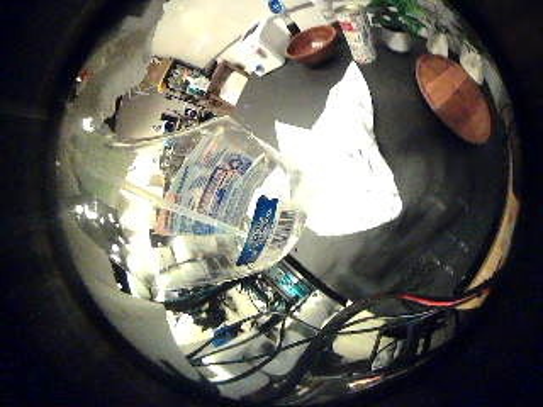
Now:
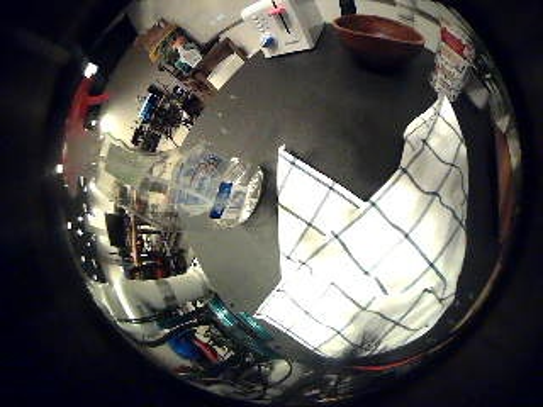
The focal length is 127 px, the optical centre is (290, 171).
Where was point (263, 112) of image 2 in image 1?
[267, 109]
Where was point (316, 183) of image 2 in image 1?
[292, 129]
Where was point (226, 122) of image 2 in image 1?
[248, 120]
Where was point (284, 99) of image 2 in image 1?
[275, 99]
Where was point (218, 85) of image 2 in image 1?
[231, 100]
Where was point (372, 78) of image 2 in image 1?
[316, 72]
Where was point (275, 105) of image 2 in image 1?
[272, 103]
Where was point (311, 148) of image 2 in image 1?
[290, 117]
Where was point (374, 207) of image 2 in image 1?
[314, 129]
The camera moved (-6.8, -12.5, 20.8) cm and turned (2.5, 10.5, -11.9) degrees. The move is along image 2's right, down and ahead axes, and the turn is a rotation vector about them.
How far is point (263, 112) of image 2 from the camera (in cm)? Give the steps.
In image 1: (267, 109)
Lens distortion: small
With the camera's turn undone = (267, 109) rotated by (-2.5, -10.5, 11.9) degrees = (256, 107)
Parallax in x = 256 − 263 = -7 px, too small to triangulate
Depth by eye ≈ 25.0 cm
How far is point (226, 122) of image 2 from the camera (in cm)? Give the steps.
In image 1: (248, 120)
Lens distortion: too large to triangulate
Depth by eye ≈ 29.8 cm
